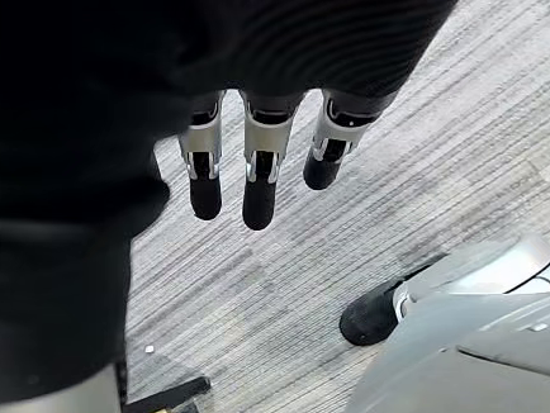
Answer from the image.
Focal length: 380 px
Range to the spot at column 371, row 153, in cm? Roughly 59.2 centimeters
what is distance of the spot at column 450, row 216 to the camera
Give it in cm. Roughly 54.4 centimeters
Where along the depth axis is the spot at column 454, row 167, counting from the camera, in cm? Roughly 55.5 centimeters
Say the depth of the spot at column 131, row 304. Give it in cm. Roughly 67.5 centimeters
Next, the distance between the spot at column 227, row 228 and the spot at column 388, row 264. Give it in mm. Roughly 258 millimeters
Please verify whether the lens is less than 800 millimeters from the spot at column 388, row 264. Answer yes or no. Yes
